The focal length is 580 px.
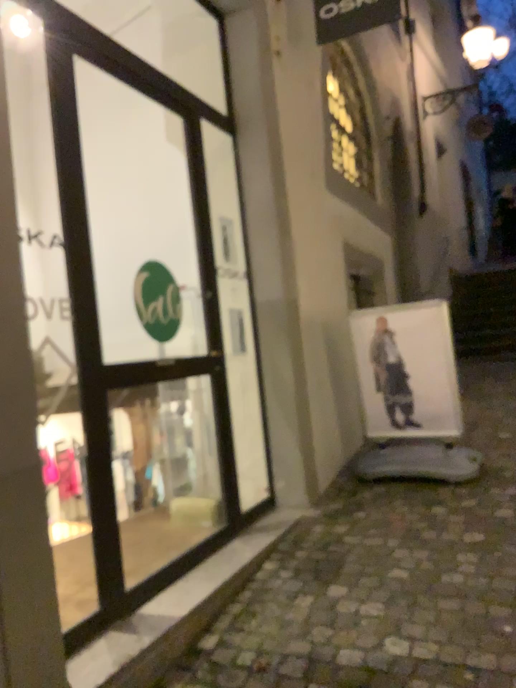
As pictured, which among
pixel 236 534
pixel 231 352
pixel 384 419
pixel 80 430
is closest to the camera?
pixel 80 430

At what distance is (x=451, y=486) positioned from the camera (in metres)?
3.54

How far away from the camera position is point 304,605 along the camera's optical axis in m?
2.42

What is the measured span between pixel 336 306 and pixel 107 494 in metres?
2.81

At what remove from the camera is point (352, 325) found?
4020 millimetres

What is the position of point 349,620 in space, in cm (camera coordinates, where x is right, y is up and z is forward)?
(36, -111, 226)

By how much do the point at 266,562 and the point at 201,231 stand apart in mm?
1778

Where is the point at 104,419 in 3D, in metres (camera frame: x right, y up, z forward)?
(-0.61, -0.33, 2.31)

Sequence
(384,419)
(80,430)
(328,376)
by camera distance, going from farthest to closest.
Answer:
(328,376), (384,419), (80,430)

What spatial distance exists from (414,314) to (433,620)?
2.01m

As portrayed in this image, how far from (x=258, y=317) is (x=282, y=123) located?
141 cm

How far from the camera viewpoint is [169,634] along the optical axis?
7.06 feet

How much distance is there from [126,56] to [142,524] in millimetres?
2573

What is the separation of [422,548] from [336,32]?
3266 mm

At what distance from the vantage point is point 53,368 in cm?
213

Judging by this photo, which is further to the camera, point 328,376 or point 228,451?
point 328,376

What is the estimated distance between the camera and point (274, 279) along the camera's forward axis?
3.63 meters

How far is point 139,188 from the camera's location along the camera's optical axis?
4645 mm

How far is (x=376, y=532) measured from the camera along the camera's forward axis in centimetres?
305

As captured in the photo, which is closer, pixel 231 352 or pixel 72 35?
pixel 72 35

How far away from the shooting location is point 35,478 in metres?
1.62

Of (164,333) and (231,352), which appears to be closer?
(164,333)

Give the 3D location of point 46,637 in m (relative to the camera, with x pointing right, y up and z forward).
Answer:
(-0.60, -0.85, 1.64)
